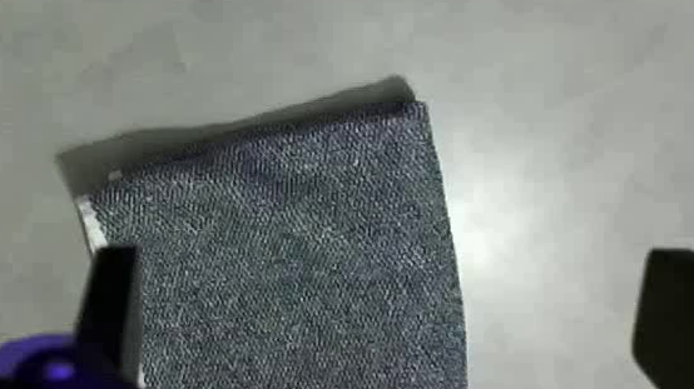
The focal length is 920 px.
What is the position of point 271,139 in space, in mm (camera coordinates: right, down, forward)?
(-45, -33, 542)

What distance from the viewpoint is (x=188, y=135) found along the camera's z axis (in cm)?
56.9

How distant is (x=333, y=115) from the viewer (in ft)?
1.89

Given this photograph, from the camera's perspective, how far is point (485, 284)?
62.8 cm

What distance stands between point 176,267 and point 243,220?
5.4cm

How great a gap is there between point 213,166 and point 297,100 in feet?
0.24

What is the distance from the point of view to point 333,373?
601 millimetres

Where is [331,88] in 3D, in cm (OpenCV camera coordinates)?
(-1.1, -6.7, 57.5)

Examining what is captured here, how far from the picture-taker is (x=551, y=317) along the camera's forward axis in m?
0.64

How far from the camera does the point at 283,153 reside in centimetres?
54.3

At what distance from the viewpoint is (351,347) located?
59.2 centimetres

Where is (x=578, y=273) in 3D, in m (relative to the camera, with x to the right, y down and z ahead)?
(0.150, 0.052, 0.635)

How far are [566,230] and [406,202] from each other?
12.8cm

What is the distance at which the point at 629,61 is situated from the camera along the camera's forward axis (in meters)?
0.60

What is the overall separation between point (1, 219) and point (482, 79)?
31.8 cm

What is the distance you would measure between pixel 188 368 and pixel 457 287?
182 millimetres

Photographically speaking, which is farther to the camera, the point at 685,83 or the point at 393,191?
the point at 685,83

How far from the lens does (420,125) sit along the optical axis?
552mm

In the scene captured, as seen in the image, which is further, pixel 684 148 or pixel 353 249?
pixel 684 148

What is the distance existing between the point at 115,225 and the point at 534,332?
29.0 centimetres

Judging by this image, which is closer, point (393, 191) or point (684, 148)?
point (393, 191)
